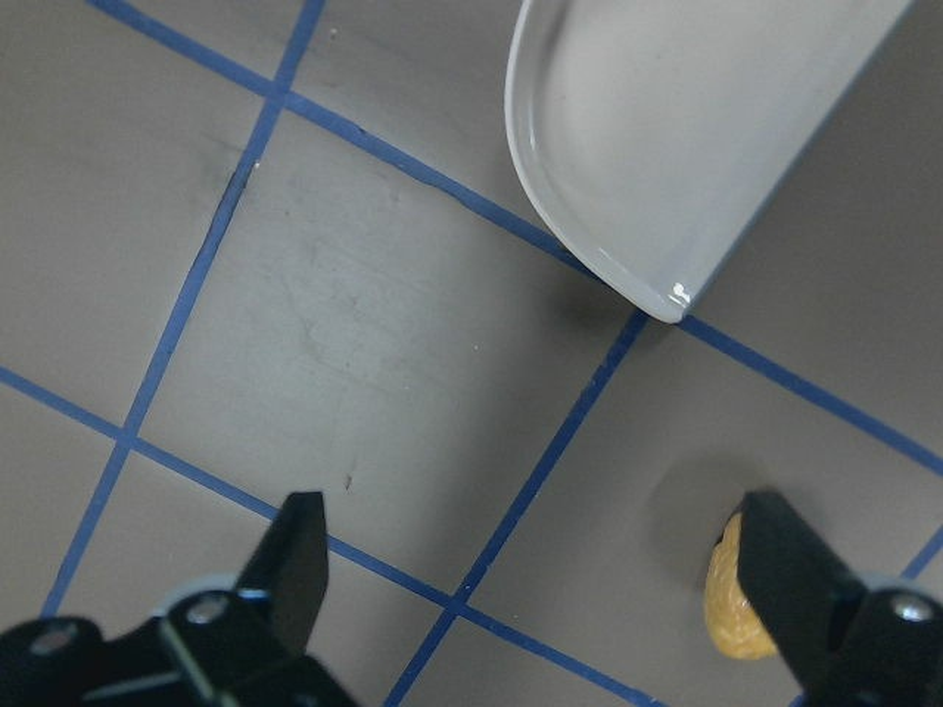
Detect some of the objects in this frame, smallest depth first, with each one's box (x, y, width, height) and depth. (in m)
white plastic tray: [505, 0, 404, 323], 0.388 m
yellow potato: [704, 514, 74, 146], 0.422 m

